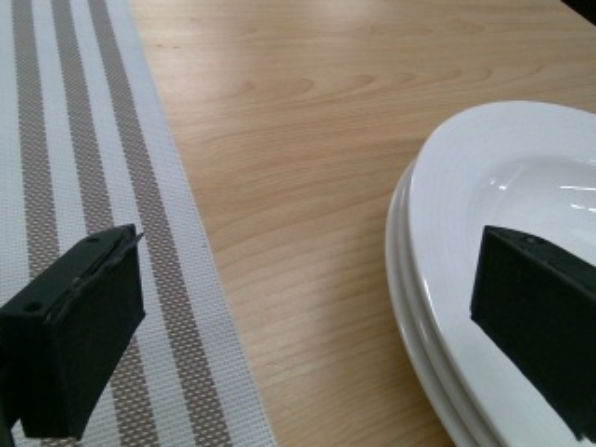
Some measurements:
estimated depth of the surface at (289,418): 14.5 cm
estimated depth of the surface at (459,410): 11.7 cm
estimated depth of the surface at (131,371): 13.9 cm
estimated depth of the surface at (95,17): 25.1 cm
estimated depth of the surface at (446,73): 32.2 cm
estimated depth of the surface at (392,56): 31.7 cm
